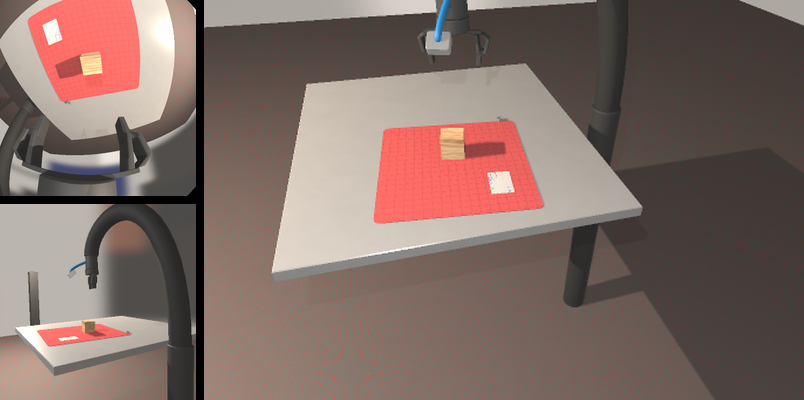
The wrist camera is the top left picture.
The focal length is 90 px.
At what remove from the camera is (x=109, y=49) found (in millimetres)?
260

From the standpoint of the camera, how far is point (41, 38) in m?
0.202

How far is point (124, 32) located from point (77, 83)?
10.42 inches

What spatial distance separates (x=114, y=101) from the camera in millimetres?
412

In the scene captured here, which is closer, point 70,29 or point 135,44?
point 70,29

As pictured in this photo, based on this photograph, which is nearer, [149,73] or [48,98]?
[149,73]

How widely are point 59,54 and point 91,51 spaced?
0.381 feet

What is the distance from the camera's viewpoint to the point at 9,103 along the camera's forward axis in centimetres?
145.0

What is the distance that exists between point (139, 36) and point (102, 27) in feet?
0.437

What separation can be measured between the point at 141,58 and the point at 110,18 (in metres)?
0.185

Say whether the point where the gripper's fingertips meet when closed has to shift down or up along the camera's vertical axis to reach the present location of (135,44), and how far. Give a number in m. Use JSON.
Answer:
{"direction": "up", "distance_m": 0.224}

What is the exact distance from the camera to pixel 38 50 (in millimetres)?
228

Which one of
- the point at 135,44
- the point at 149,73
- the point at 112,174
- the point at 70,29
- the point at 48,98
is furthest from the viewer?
the point at 48,98

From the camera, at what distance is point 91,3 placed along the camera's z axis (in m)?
0.151

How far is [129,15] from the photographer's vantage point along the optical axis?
0.180 meters

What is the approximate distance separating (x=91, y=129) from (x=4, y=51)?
69.0 centimetres

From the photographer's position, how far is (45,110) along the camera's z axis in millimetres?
426

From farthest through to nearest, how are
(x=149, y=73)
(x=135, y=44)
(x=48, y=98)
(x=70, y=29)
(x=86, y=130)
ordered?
(x=86, y=130) > (x=48, y=98) > (x=149, y=73) > (x=135, y=44) > (x=70, y=29)

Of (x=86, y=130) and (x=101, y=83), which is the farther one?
(x=86, y=130)

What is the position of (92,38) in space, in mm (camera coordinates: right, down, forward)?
(-13, -192, 234)

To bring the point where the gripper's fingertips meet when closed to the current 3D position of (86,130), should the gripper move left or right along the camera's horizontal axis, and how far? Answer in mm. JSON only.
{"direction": "left", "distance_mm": 54}

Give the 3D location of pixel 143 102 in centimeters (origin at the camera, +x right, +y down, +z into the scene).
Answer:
(25.1, 2.6, 43.3)

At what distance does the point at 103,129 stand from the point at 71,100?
0.321 m

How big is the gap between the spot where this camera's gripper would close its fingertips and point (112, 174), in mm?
79

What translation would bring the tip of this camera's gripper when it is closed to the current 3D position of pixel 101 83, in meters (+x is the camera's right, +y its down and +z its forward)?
(0.039, -0.092, 0.229)

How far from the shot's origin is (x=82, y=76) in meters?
0.319

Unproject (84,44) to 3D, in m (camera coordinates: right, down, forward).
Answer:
(-0.041, -0.178, 0.243)
